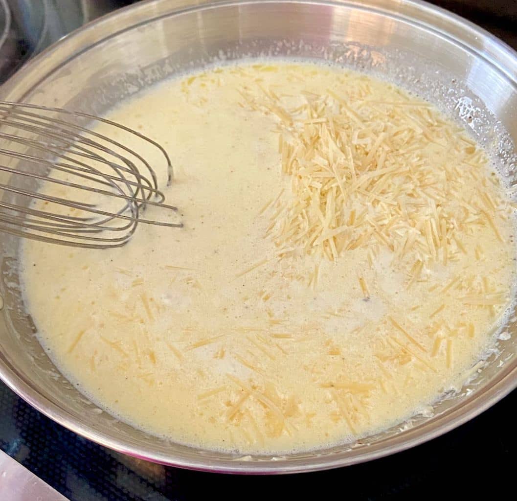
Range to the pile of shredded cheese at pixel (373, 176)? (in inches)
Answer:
15.3 in.
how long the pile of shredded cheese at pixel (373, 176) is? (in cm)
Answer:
14.0 cm.
